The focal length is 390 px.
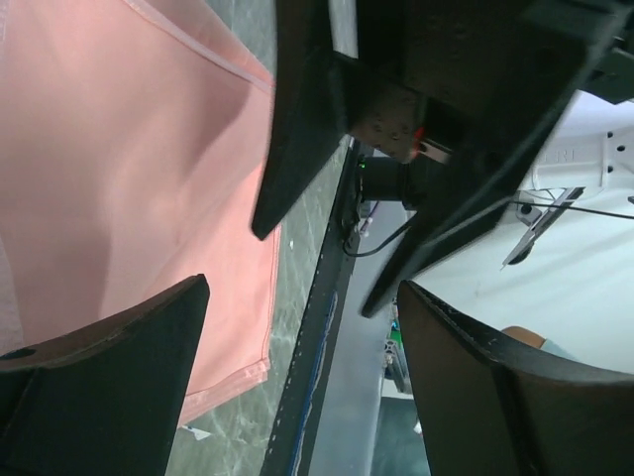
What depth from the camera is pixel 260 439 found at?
0.332 m

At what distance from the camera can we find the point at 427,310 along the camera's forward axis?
10.8cm

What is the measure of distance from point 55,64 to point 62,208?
0.056 m

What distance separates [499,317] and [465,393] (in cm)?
170.7

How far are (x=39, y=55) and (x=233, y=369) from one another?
0.215 meters

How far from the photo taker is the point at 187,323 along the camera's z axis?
5.02 inches

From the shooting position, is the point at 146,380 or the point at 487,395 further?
the point at 146,380

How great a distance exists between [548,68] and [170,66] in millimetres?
182

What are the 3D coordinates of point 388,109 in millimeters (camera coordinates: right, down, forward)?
(34, -60, 178)

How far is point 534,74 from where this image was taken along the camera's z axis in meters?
0.107

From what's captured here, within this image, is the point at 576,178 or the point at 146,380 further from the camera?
the point at 576,178

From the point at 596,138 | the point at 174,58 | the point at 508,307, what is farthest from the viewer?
the point at 508,307

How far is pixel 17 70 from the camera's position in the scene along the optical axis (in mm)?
138

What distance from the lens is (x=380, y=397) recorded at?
2.888 ft

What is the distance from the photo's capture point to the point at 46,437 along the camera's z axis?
64 millimetres

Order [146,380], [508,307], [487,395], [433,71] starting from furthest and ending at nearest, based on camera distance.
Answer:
[508,307] > [433,71] > [146,380] > [487,395]

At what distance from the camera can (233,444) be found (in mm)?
290

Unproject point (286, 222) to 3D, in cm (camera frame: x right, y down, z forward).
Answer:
(-2.7, -1.6, 35.8)

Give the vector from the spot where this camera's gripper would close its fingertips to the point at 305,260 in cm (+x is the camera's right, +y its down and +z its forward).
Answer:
(-0.5, 0.3, 25.7)

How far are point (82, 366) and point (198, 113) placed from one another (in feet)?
0.623

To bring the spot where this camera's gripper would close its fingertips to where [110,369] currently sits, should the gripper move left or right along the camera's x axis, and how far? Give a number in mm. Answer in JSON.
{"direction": "left", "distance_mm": 37}

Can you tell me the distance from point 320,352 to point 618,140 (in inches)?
15.21

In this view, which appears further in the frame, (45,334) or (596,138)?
(596,138)

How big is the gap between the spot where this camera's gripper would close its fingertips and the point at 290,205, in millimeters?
57

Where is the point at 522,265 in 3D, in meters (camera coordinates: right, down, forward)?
(0.718, 0.086, 1.337)

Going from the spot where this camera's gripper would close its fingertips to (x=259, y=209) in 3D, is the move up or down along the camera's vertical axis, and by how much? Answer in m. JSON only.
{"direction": "up", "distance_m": 0.032}

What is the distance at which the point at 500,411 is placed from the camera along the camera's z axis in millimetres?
65
